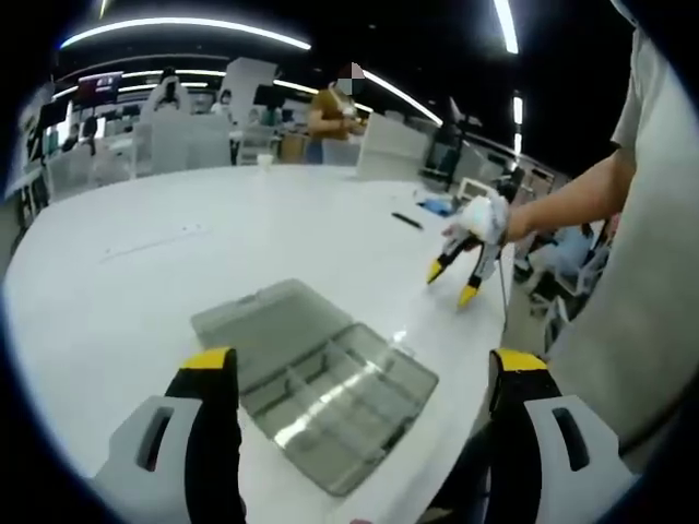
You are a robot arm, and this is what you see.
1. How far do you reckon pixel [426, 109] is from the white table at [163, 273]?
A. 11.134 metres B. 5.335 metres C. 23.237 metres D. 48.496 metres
B
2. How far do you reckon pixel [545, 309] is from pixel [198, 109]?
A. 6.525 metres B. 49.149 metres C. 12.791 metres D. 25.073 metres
A
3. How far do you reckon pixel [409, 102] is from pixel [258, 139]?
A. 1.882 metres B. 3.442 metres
B
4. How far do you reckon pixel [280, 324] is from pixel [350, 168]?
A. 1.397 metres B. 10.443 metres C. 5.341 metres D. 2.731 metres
A
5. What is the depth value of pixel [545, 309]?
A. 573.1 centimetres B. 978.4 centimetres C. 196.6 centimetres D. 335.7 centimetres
C
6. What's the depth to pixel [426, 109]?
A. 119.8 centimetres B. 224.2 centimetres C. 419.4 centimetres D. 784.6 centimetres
C
